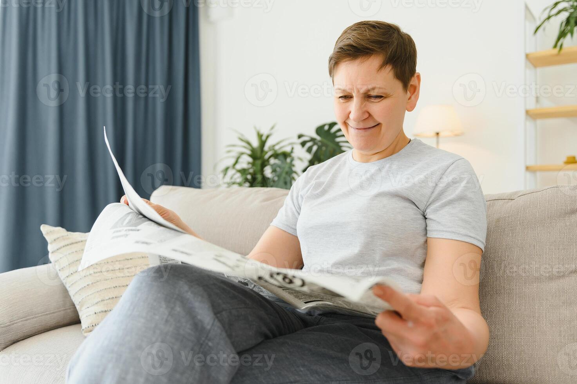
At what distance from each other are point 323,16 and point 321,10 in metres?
0.05

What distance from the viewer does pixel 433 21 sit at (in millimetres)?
2854

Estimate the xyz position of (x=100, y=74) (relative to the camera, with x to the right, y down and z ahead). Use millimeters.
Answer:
(-1278, -796, 3139)

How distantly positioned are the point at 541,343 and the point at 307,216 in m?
0.54

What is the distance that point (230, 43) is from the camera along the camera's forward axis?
12.3 ft

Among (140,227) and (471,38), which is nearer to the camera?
(140,227)

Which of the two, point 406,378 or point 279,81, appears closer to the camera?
point 406,378

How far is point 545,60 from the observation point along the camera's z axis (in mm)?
2338

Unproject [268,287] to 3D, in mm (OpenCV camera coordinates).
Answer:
(-38, 183, 891)

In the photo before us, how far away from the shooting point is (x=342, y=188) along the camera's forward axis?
1070mm

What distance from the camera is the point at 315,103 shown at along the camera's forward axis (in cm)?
329

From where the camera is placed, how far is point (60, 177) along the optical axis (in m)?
2.96

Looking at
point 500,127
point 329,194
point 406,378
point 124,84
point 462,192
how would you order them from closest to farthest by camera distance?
point 406,378 → point 462,192 → point 329,194 → point 500,127 → point 124,84

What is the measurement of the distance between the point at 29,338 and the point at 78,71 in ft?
7.10

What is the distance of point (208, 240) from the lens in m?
1.57

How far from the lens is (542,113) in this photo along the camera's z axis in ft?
7.44

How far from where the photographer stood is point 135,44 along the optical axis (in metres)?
3.31

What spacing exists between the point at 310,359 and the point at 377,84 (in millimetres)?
563

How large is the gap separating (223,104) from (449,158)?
9.96 feet

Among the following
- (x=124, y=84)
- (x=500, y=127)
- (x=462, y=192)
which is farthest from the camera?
(x=124, y=84)

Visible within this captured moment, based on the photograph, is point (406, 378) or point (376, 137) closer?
point (406, 378)

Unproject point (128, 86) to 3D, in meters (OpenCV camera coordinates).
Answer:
(-1.13, -0.75, 3.28)

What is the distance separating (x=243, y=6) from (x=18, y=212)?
2.21m
